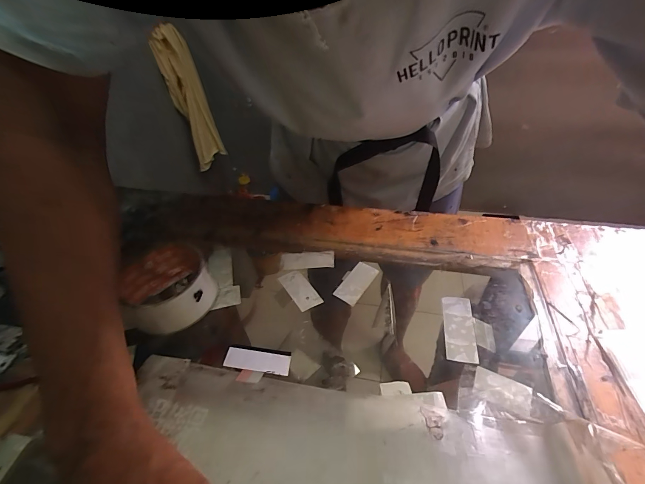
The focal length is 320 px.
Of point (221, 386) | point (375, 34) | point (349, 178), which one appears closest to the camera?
point (375, 34)

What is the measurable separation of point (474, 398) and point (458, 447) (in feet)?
0.143

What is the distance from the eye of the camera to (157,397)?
0.877 feet

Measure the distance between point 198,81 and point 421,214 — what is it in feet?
4.031

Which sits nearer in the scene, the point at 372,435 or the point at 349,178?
the point at 372,435

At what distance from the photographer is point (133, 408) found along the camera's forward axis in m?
0.221

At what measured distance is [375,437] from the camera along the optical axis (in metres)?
0.236

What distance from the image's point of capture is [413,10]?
198 mm

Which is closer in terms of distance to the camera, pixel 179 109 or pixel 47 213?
pixel 47 213

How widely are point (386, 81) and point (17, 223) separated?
29.1cm

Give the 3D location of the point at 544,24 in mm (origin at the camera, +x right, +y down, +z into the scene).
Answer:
(166, -162, 241)

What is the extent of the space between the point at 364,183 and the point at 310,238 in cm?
18.8

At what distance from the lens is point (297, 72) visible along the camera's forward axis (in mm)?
265

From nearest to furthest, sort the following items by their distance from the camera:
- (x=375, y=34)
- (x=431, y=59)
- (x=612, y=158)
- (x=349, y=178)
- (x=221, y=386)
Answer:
(x=375, y=34) → (x=431, y=59) → (x=221, y=386) → (x=349, y=178) → (x=612, y=158)

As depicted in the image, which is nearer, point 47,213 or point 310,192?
point 47,213

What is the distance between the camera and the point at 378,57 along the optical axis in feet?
0.733

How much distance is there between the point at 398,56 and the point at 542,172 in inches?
54.68

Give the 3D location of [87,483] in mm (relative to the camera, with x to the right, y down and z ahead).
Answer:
(-135, 138, 185)

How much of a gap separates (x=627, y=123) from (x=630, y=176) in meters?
0.180

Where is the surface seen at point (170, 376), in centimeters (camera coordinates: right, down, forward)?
(-13.3, 11.7, 28.2)

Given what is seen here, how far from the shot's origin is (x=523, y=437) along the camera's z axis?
23.7 centimetres

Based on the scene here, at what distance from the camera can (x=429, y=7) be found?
197mm

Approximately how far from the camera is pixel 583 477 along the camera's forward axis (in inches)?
8.33
